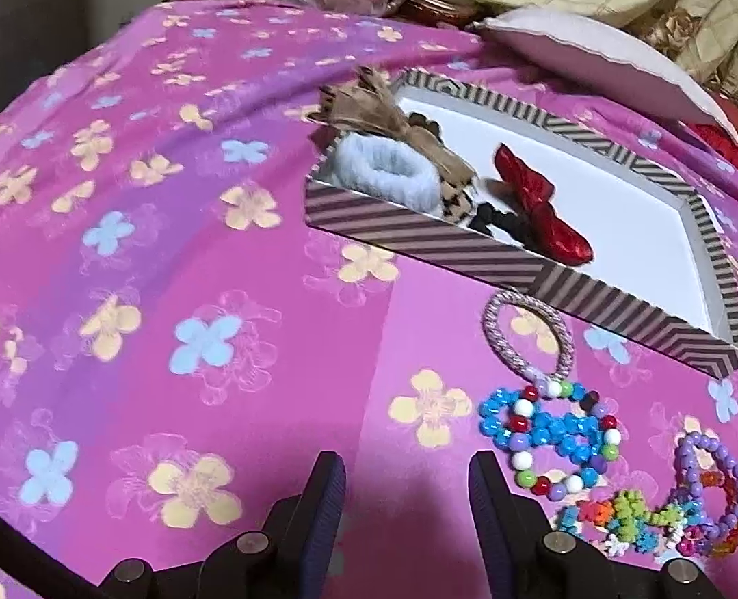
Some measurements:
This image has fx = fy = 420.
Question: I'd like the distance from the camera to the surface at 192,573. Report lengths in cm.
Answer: 6.7

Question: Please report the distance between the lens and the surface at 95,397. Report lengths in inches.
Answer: 7.2

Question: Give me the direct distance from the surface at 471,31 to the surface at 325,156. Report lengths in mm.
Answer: 677

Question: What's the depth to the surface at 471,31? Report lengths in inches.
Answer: 27.8

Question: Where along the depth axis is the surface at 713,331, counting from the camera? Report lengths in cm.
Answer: 25.8

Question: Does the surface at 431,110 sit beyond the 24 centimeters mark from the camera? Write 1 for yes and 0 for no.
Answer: 1

